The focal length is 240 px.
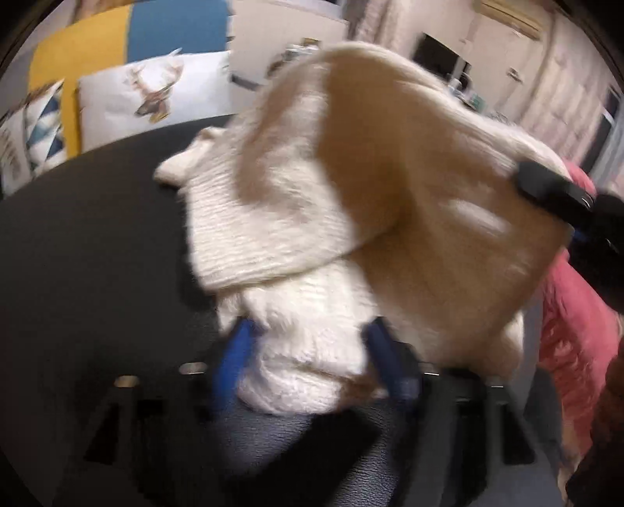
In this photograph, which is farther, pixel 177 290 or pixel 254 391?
pixel 177 290

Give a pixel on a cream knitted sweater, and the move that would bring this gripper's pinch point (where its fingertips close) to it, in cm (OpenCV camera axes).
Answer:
[351, 175], offset (2.6, -8.5, 0.3)

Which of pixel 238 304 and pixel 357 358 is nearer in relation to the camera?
pixel 357 358

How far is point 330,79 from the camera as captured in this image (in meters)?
0.120

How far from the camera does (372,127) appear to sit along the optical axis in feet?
0.391

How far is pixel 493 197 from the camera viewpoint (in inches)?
3.31

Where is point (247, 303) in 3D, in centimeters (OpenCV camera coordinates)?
(-3.0, 2.1, 11.9)

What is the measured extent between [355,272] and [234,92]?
798 mm

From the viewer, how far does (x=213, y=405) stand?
63 mm

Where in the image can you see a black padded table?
[78, 254]

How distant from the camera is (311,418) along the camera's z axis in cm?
10.7

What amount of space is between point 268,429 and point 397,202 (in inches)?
5.62

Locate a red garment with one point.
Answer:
(565, 332)

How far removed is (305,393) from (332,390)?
13mm

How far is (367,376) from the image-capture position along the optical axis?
0.324ft

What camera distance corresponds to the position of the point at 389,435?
107 mm

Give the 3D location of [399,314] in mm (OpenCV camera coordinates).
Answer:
(50, 29, 121)

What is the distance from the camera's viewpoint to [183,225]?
172 mm

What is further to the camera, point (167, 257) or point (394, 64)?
point (167, 257)
